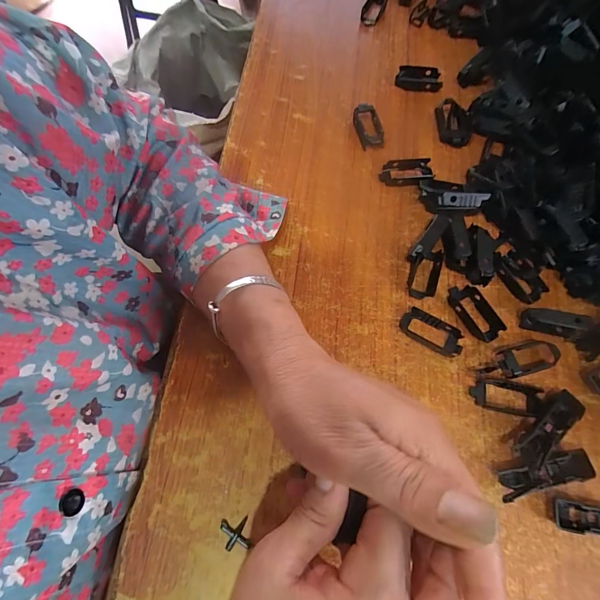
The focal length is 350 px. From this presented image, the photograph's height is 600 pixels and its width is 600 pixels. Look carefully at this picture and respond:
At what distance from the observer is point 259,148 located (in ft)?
1.125

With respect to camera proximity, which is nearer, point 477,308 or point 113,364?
point 113,364

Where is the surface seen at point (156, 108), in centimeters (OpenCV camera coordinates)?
(-10.2, -13.7, 24.7)

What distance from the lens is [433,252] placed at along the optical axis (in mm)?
307

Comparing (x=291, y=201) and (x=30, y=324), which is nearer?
(x=30, y=324)

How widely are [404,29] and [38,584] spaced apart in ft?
1.894

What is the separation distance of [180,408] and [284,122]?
0.291 metres

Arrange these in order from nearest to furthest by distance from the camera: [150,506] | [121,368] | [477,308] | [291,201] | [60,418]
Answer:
[60,418] → [121,368] → [150,506] → [477,308] → [291,201]

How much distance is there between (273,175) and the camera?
1.089 feet

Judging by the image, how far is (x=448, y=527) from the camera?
0.410 ft

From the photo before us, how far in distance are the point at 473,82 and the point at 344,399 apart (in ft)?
1.329

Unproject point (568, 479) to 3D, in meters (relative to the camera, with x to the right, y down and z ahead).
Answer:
(0.182, 0.122, 0.235)

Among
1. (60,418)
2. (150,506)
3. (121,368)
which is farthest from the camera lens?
(150,506)

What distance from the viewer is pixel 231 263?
216 millimetres

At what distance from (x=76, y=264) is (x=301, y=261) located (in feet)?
0.545

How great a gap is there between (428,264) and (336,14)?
340 millimetres

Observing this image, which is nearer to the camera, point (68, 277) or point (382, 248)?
point (68, 277)

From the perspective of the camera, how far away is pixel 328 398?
0.158m

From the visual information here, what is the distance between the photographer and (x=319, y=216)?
1.042 feet

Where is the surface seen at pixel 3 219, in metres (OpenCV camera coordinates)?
(-0.130, -0.036, 0.152)

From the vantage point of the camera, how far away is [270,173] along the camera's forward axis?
33.3 cm

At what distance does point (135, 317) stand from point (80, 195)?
10.1cm

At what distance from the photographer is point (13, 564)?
14.5 centimetres
